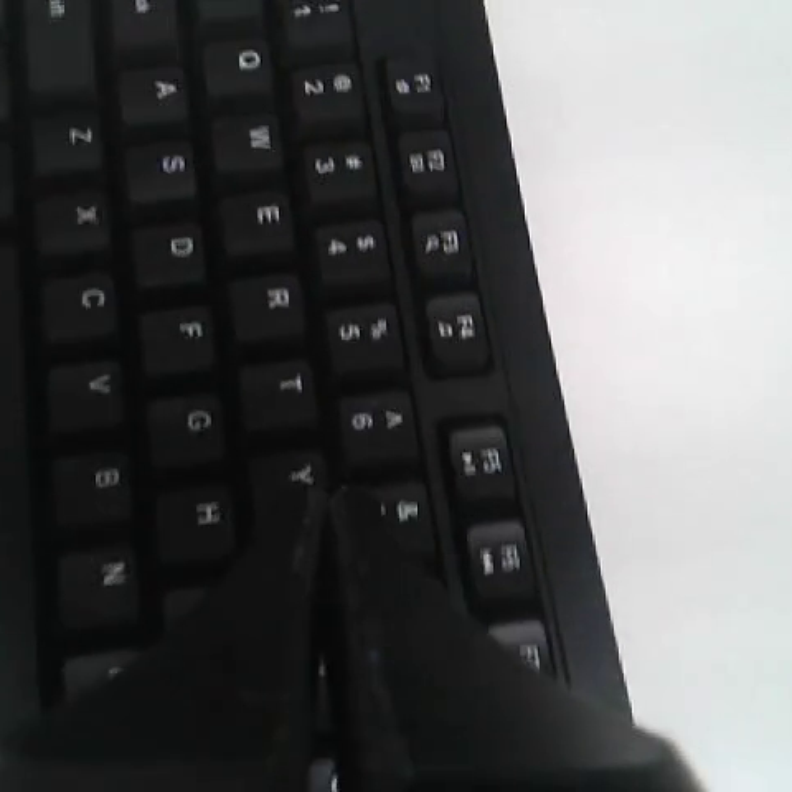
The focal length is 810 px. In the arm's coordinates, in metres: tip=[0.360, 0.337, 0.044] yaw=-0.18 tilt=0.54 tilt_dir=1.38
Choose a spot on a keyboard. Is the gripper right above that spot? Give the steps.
Keyboard: at (169, 248)
Spot straight below the gripper: (316, 573)
Error right in the picture ≈ -0.031 m
Error up in the picture ≈ 0.066 m
Picture right, in the arm's axes = (cos(yaw), sin(yaw)) = (cos(-0.18), sin(-0.18)) = (0.984, -0.179)
Picture up, in the arm's axes = (-sin(yaw), cos(yaw)) = (0.179, 0.984)
Move = error right × picture right + error up × picture up = -0.031 × (0.984, -0.179) + 0.066 × (0.179, 0.984) = (-0.019, 0.070) m
New position = tip + move = (0.360, 0.337) + (-0.019, 0.070) = (0.341, 0.407) m
Distance to move = √((-0.019)² + 0.070²) = 0.073 m
Lined up (within 0.02 m)? 0.073 ≥ 0.02, so no
